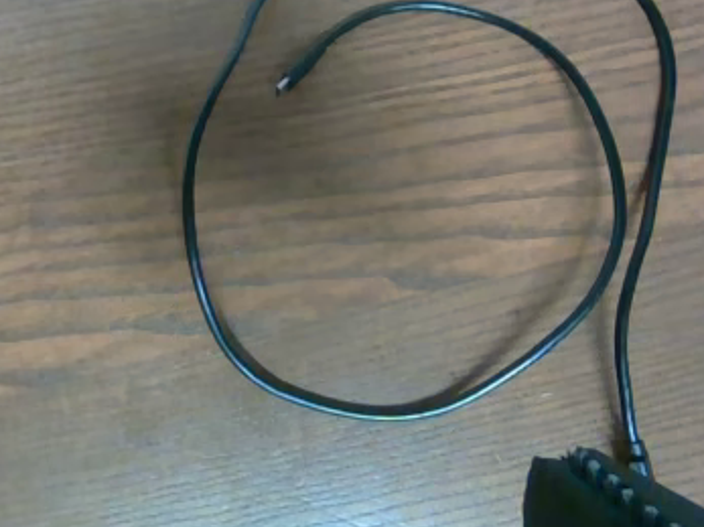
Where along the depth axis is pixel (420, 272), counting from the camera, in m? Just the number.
0.291
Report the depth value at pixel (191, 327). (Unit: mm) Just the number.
275
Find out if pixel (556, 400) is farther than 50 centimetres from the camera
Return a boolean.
False
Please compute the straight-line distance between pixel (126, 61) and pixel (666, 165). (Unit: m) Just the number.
0.245
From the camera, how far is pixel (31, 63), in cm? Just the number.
28.5
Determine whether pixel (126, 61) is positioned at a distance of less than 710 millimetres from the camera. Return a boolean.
True
